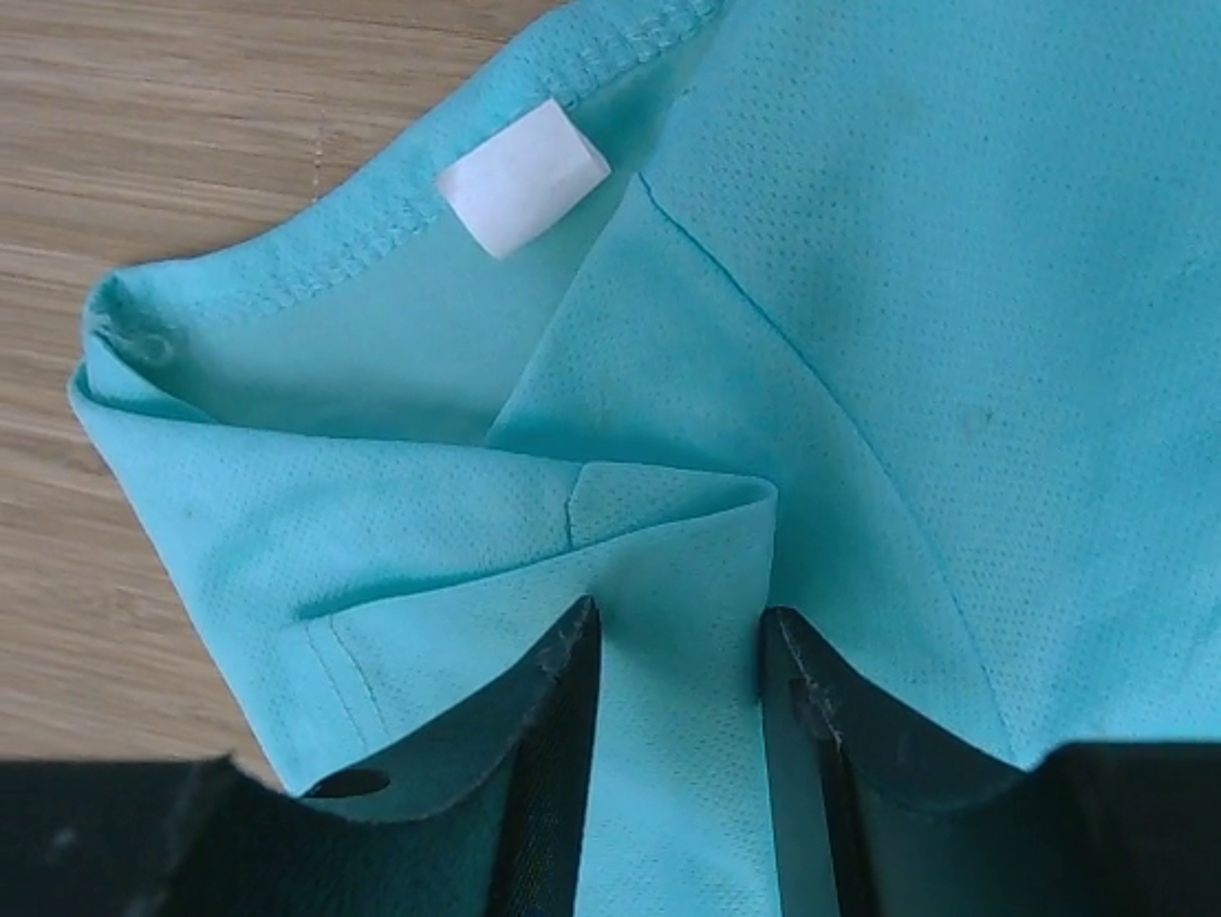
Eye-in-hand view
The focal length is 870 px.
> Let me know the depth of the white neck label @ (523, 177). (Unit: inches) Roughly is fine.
5
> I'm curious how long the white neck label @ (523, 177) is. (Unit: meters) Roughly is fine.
0.02
